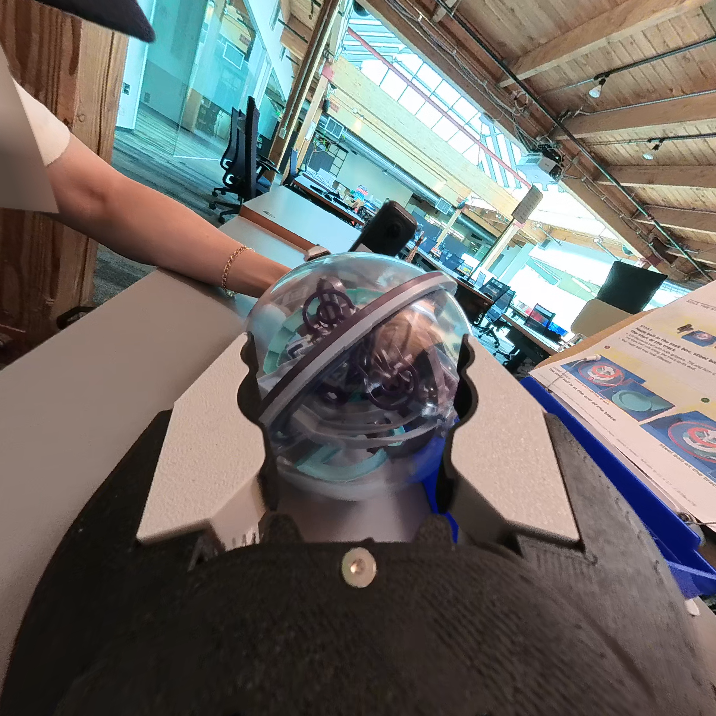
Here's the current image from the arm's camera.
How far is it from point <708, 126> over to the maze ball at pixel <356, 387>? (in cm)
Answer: About 569.9 cm
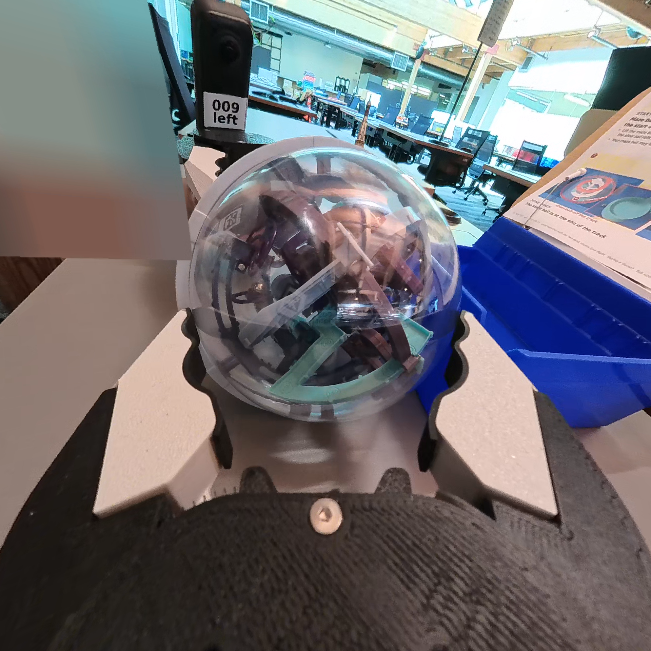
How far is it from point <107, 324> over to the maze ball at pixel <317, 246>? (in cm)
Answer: About 19.6 cm
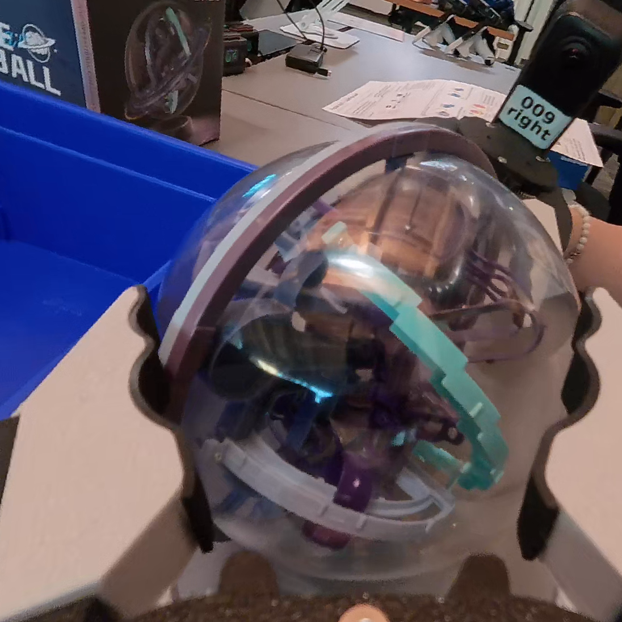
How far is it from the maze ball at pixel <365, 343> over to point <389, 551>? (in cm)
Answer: About 5.9 cm
